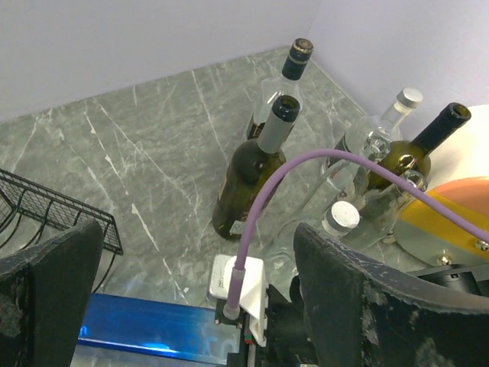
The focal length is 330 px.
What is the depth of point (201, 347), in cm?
37.0
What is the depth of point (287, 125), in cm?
35.7
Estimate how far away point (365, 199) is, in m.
0.43
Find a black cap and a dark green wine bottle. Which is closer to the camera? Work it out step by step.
Black cap: at (286, 105), depth ≈ 34.6 cm
Dark green wine bottle: at (257, 157), depth ≈ 40.6 cm
Compare the depths: 34.6 < 40.6
Closer to the camera: black cap
